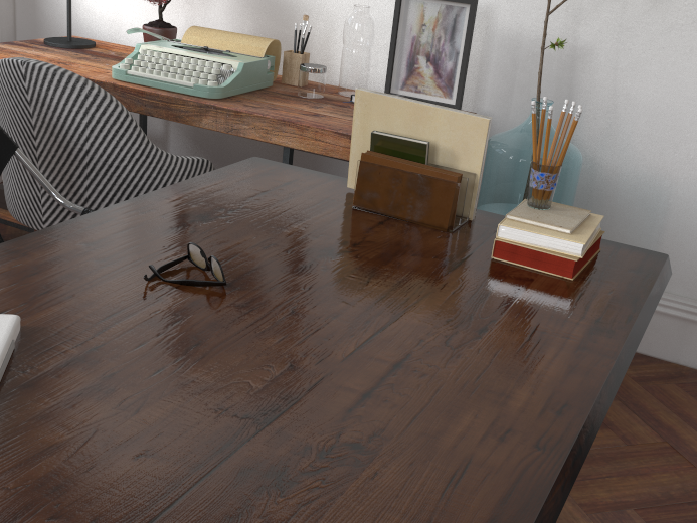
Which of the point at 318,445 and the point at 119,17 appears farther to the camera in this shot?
the point at 119,17

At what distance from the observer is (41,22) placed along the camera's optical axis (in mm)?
3996

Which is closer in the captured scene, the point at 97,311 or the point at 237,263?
the point at 97,311

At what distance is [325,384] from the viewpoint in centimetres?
118

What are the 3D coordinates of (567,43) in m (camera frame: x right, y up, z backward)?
(0.73, 0.73, -3.02)

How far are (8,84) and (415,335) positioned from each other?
1.60 metres

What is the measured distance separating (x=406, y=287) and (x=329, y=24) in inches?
82.1

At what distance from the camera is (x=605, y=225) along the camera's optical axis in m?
3.14

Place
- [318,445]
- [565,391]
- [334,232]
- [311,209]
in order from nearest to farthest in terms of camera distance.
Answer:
[318,445], [565,391], [334,232], [311,209]

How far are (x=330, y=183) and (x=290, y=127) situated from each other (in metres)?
0.66

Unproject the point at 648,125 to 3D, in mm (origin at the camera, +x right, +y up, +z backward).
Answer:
(989, 450, -2982)

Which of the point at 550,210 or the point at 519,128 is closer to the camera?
the point at 550,210

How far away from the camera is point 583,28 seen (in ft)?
9.80

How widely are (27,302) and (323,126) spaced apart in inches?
57.5

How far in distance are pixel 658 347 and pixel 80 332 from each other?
242 cm

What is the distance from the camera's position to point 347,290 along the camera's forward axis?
1.49m

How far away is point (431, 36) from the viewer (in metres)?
3.03

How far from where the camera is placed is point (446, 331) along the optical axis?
1381 mm

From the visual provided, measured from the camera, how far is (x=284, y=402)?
3.70 ft

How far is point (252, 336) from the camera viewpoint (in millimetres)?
1292

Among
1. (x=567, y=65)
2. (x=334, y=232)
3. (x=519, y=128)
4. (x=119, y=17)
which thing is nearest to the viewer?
(x=334, y=232)

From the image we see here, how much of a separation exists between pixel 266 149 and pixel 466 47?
1028 millimetres

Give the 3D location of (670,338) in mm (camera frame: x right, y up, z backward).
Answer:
(1120, -269, -3133)
